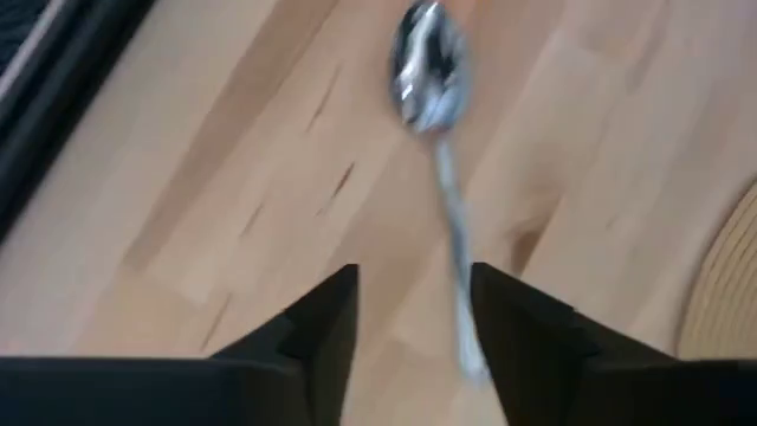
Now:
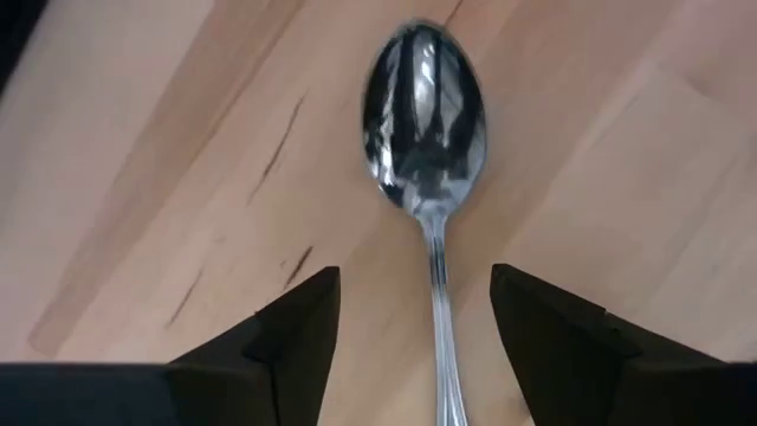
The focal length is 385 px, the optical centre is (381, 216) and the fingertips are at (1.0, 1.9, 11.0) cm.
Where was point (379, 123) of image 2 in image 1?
[401, 72]
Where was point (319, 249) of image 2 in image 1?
[359, 163]
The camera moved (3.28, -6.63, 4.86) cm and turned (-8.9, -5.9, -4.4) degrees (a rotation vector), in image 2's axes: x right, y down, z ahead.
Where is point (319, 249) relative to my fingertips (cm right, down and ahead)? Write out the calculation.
Match in image 1: (359, 163)
Lens distortion: small
With the camera's turn undone = (359, 163) rotated by (8.9, 5.9, 4.4) degrees = (405, 100)
Shift in y = 100 - 249 = -149 px
Pixels from centre = 100 - 216 = -116 px
Depth = (focal length * move down - pixels from centre * move ahead) / shift = (385 * (-6.63) - (-116) * 4.86) / (-149) = (-2552.55 - (-563.76)) / (-149) = -1988.79 / (-149) = 13.3 cm
Right of the camera = (x - centre x) * depth / focal length = (319 - 381) * 13.3 / 385 = -2.1 cm
Down from the camera = (y - centre y) * depth / focal length = (249 - 216) * 13.3 / 385 = 1.1 cm
From the fingertips = (right, down, depth) - fingertips = (-2.1, 1.1, 13.3) - (1.0, 1.9, 11.0) = (-3.1, -0.8, 2.3) cm
Would closing now pinch that exact spot? no
